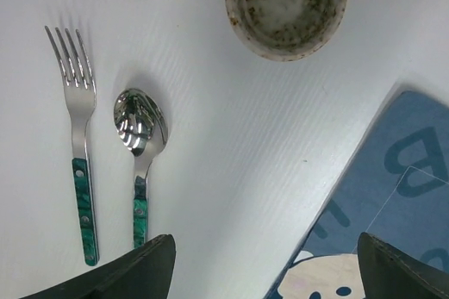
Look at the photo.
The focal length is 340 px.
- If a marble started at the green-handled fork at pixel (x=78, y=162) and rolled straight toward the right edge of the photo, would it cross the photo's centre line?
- Yes.
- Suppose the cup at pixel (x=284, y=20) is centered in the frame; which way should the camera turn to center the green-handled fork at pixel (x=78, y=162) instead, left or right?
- Left.
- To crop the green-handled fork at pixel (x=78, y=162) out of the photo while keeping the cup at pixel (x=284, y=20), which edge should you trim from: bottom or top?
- Bottom.
